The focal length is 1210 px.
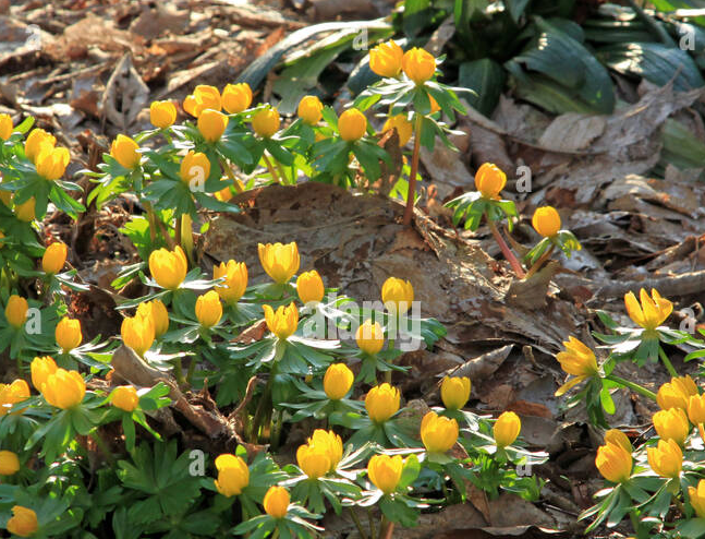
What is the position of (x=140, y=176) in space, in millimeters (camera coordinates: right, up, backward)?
(-519, 225, -2982)

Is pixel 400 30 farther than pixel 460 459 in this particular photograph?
Yes

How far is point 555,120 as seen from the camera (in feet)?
14.6

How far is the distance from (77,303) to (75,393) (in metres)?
0.94

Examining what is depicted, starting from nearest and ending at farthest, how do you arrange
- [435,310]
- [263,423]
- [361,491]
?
[361,491]
[263,423]
[435,310]

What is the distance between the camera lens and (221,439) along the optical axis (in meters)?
2.66

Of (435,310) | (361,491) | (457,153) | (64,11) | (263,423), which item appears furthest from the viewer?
(64,11)

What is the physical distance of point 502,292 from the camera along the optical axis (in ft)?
11.4

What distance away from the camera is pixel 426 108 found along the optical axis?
3068 mm

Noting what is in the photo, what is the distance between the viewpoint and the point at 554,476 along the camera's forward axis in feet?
10.1

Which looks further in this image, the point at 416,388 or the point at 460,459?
the point at 416,388

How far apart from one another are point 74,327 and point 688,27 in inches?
121

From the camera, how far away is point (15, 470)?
249cm

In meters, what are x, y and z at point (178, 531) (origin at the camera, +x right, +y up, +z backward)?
(-0.37, -0.56, -2.56)

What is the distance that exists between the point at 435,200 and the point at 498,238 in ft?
1.27

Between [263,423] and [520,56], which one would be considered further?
[520,56]

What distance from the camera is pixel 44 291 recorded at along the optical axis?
2.95m

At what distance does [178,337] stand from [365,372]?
421mm

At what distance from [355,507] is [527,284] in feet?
3.19

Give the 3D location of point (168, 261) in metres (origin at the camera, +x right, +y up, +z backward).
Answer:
(-0.41, 0.02, -2.68)

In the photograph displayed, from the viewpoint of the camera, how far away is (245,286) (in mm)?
2819

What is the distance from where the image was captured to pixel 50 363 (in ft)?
7.84

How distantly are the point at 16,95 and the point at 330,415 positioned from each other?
2.48 meters
